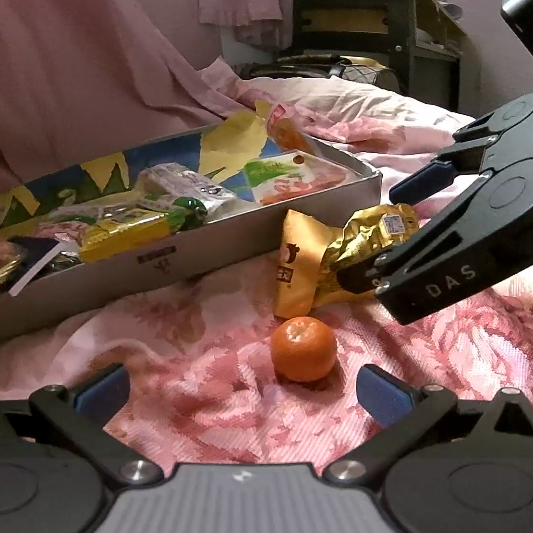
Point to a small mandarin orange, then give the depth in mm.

(304, 348), 170 mm

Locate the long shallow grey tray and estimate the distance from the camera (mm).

(155, 267), 214 mm

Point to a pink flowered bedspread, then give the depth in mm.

(193, 332), 201 mm

